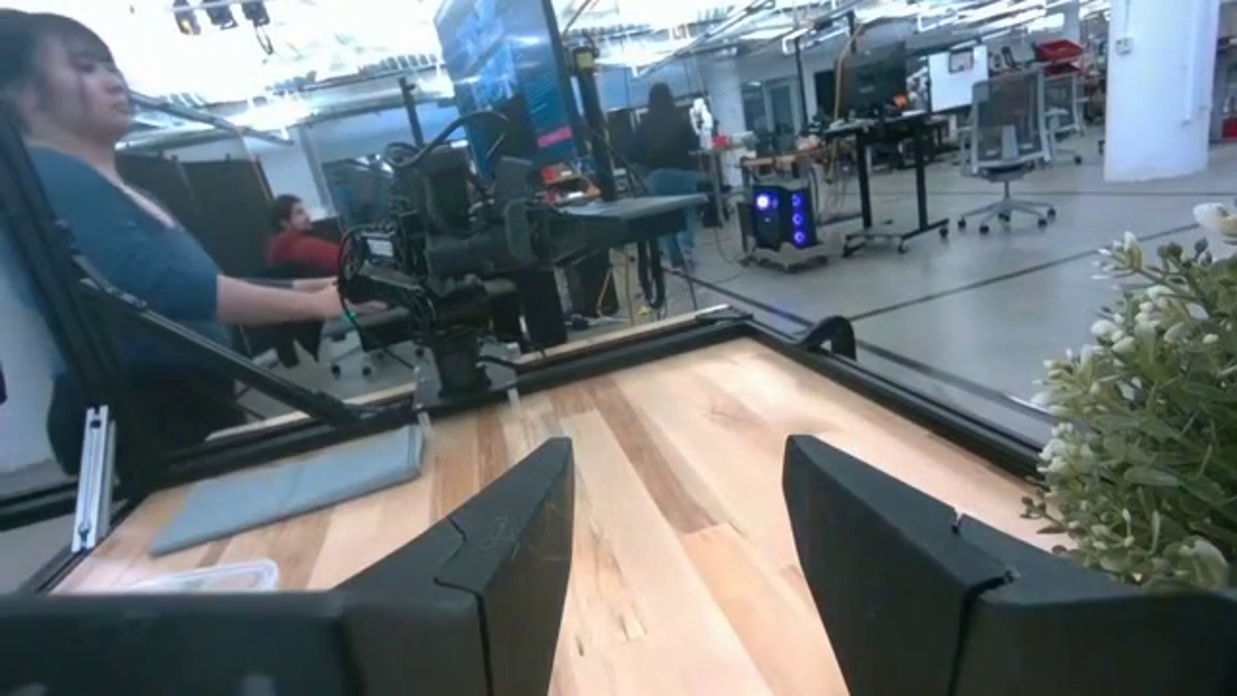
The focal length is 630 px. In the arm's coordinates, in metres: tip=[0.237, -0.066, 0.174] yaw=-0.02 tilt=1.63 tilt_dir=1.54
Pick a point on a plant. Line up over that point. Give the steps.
Plant: at (1135, 495)
Going straight down, the gripper lands: below the image
Gap right in the image ≈ 0.117 m
Gap up in the image ≈ 0.043 m
Image right, in the arm's axes = (cos(yaw), sin(yaw)) = (cos(-0.02), sin(-0.02)) = (1.000, -0.020)
Image up, in the arm's axes = (-sin(yaw), cos(yaw)) = (0.020, 1.000)
Move = gap right · image right + gap up · image up = 0.117 · (1.000, -0.020) + 0.043 · (0.020, 1.000) = (0.118, 0.041) m
Target = tip + move = (0.237, -0.066) + (0.118, 0.041) = (0.355, -0.025) m
Length of the move = √(0.118² + 0.041²) = 0.125 m
Lined up to begin with (within 0.02 m)? 0.125 ≥ 0.02, so no
